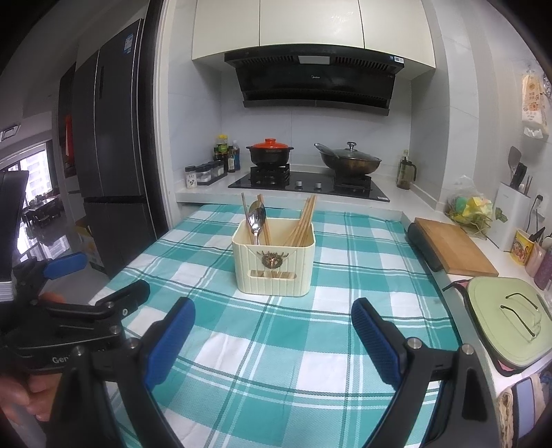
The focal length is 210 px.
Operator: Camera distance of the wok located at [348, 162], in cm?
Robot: Approx. 86.0 centimetres
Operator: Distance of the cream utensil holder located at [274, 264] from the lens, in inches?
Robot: Approx. 15.4 inches
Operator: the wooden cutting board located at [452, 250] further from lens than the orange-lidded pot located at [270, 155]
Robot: No
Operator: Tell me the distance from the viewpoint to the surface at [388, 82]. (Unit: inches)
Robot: Approx. 30.0 inches
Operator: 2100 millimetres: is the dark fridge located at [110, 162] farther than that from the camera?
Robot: No
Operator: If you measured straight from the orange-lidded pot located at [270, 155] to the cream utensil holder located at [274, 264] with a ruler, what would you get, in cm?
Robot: Approx. 74.9 centimetres
